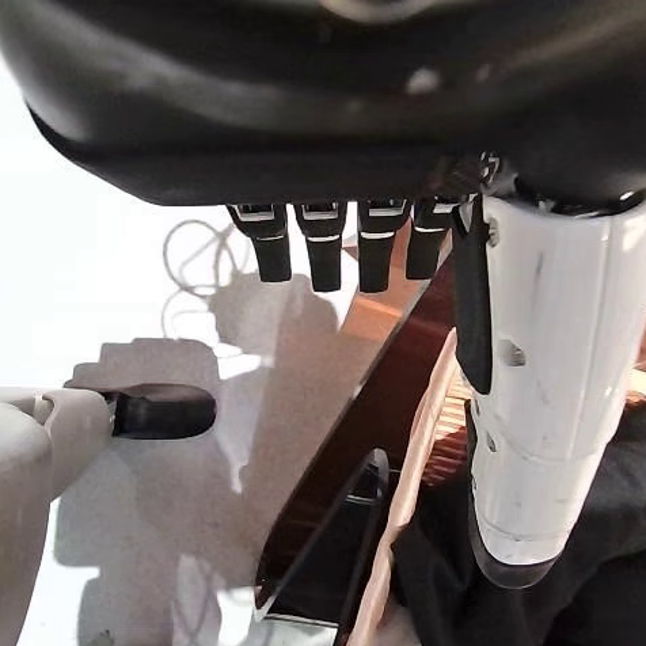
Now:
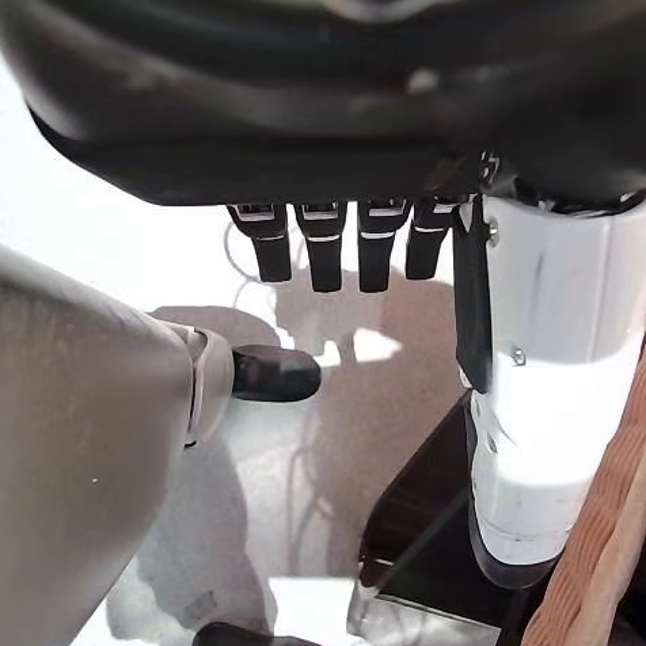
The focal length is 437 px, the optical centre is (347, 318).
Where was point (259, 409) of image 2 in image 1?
[154, 446]
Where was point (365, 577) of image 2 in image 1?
[260, 600]
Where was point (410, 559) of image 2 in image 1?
[290, 579]
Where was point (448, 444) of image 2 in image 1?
[325, 471]
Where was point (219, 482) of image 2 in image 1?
[113, 522]
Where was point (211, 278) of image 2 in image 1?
[100, 320]
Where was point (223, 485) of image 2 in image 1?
[117, 524]
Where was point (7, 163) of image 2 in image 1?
out of view
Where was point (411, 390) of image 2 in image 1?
[306, 416]
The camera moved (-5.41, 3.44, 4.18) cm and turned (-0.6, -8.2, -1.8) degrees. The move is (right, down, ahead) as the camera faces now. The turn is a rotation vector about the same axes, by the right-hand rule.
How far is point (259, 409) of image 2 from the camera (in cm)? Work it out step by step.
Same point in image 1: (154, 446)
Lens distortion: small
Corrected for the turn = (154, 446) rotated by (0.6, 8.2, 1.8) degrees = (222, 430)
Parallax in x = 222 - 259 = -37 px
Pixels from centre = 222 - 347 = -125 px
Depth = (focal length * move right - pixels from centre * move ahead) / parallax = (437 * (-5.41) - (-125) * 4.18) / (-37) = (-2364.17 - (-522.5)) / (-37) = -1841.67 / (-37) = 49.8 cm
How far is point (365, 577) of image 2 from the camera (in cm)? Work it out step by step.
Same point in image 1: (260, 600)
Lens distortion: small
Corrected for the turn = (260, 600) rotated by (0.6, 8.2, 1.8) degrees = (316, 586)
Parallax in x = 316 - 365 = -49 px
Pixels from centre = 316 - 347 = -31 px
Depth = (focal length * move right - pixels from centre * move ahead) / parallax = (437 * (-5.41) - (-31) * 4.18) / (-49) = (-2364.17 - (-129.58)) / (-49) = -2234.59 / (-49) = 45.6 cm
